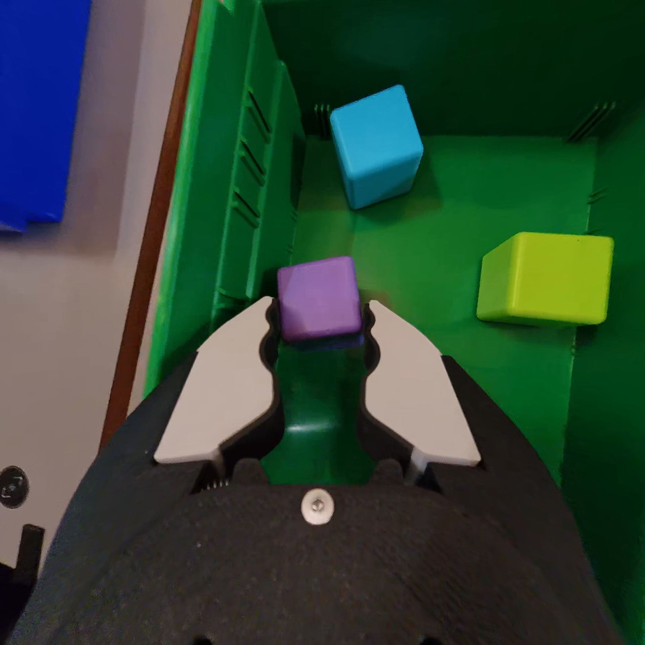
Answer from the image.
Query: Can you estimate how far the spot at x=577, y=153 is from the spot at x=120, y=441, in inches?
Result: Approximately 10.5 inches.
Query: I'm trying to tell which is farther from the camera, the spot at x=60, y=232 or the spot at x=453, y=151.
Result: Farther: the spot at x=60, y=232
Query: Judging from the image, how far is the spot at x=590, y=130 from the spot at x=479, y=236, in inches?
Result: 3.2 inches or so.
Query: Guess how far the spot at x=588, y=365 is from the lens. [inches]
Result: It's 6.0 inches away.
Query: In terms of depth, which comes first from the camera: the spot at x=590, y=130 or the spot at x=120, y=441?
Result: That would be the spot at x=120, y=441.
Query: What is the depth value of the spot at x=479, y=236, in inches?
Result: 6.9 inches from the camera.
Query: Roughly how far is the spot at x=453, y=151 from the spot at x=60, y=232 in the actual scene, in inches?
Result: 12.7 inches
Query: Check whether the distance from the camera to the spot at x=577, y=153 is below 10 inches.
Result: Yes.
